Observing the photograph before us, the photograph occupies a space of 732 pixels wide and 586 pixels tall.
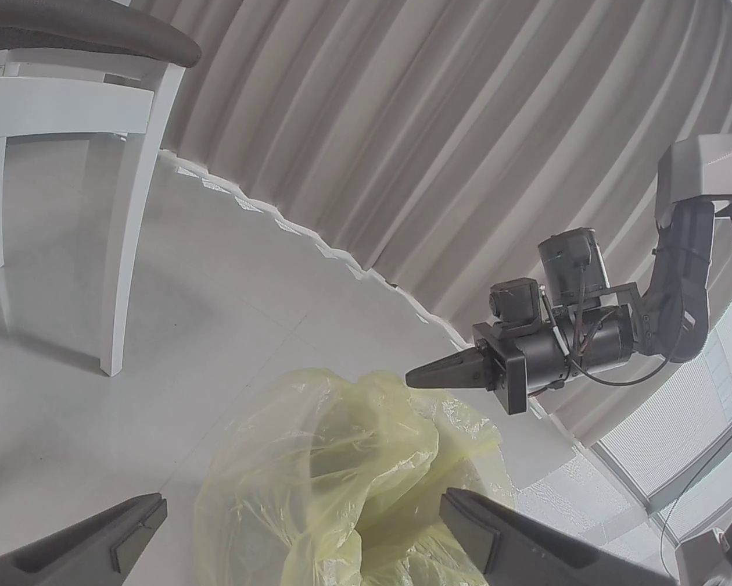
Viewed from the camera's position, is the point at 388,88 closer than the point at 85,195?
No

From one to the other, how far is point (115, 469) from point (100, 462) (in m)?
0.023

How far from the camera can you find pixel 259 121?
1.270 meters

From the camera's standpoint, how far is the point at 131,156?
8.89 inches

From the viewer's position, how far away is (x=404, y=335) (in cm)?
111.6

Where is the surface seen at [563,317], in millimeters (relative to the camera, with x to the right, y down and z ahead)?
(183, 16, 263)

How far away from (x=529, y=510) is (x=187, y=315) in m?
1.107

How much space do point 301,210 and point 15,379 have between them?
4.067 ft

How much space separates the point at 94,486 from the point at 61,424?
103 millimetres

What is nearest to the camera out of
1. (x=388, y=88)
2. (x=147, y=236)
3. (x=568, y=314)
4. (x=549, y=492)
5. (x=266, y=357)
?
(x=568, y=314)

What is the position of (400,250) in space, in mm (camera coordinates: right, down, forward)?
(154, -186, 1372)

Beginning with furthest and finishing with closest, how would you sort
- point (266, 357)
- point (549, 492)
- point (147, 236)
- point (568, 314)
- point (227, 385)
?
point (549, 492) > point (147, 236) > point (266, 357) > point (227, 385) > point (568, 314)

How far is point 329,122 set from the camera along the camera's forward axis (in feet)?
3.957

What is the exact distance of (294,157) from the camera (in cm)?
130.8

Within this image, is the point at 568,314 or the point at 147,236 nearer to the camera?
the point at 568,314

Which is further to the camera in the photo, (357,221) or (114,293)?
(357,221)

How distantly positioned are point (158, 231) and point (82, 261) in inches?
11.12

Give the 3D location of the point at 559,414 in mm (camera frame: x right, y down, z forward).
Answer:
(1060, 586, 1438)

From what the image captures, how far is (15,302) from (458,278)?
4.707 ft

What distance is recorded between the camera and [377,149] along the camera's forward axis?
122.8 cm

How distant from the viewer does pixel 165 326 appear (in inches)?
19.17

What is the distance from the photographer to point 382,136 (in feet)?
3.976

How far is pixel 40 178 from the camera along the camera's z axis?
593 mm
